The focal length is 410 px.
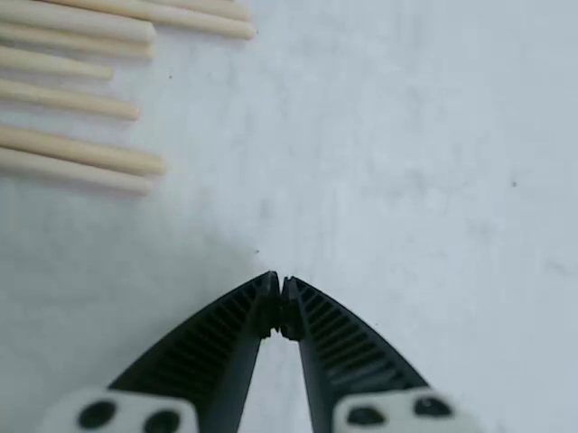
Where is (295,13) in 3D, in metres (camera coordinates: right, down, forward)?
(0.005, -0.085, 0.179)

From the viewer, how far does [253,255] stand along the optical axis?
0.17 m

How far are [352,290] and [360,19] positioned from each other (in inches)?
4.90

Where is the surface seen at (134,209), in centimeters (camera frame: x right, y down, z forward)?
(-5.8, 0.0, 15.9)

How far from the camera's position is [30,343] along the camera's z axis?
0.485ft

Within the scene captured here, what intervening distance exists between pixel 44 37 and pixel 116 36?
0.081ft

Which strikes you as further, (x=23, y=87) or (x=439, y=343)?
(x=439, y=343)

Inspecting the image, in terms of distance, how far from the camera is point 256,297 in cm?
11.9

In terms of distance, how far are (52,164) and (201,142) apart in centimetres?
5.5

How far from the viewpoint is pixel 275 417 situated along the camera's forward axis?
0.18m

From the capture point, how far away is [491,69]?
216 mm

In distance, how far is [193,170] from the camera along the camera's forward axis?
6.56 inches

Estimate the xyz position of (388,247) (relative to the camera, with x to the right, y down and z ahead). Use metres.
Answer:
(0.050, 0.018, 0.196)

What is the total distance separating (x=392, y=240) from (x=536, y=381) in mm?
120

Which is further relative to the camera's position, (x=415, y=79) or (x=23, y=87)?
(x=415, y=79)

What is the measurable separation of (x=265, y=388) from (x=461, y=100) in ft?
0.55

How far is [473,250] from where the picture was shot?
0.696ft

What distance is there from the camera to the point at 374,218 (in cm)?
19.4

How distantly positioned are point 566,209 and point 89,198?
0.808ft

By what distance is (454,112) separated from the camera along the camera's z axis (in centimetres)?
20.9
